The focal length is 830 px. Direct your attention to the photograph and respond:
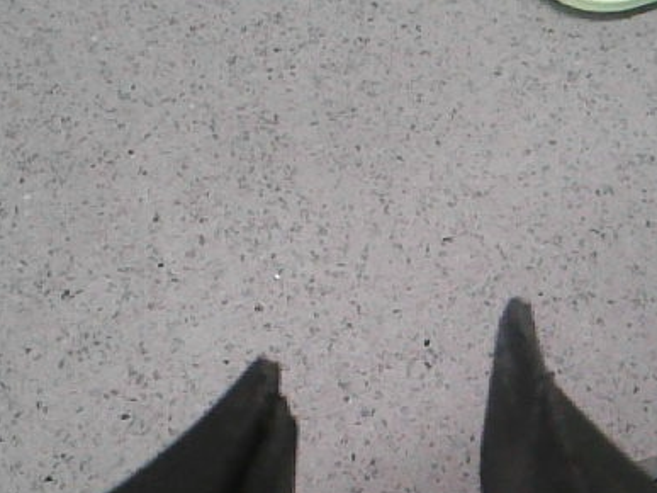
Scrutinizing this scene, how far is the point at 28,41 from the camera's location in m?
0.364

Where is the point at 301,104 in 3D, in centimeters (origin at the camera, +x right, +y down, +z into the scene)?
(-1.1, -5.7, 33.8)

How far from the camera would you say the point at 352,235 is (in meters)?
0.307

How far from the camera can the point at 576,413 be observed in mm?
99

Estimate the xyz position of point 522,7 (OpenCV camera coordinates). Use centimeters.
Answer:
(8.4, -10.4, 35.6)

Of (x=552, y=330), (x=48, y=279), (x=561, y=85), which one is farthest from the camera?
(x=561, y=85)

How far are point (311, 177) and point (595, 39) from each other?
13.6cm

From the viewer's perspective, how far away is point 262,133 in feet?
1.092

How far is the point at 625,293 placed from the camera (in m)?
0.287

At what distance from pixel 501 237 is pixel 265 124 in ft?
0.343

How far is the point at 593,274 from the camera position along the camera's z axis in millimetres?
292

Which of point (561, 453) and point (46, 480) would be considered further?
point (46, 480)

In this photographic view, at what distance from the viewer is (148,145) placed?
1.095 feet

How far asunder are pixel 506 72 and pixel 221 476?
0.283 meters

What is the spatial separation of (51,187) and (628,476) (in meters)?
0.281

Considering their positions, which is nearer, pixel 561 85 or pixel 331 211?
pixel 331 211

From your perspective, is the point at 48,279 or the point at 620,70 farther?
the point at 620,70

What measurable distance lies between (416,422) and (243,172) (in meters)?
0.118

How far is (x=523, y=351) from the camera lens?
11.7cm

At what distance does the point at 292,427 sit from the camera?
0.119m

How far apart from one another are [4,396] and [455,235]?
16.2 centimetres

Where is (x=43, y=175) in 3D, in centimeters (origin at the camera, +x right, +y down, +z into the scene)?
(-10.8, -2.7, 33.0)

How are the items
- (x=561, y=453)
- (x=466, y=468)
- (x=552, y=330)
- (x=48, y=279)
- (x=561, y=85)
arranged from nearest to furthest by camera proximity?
(x=561, y=453), (x=466, y=468), (x=552, y=330), (x=48, y=279), (x=561, y=85)
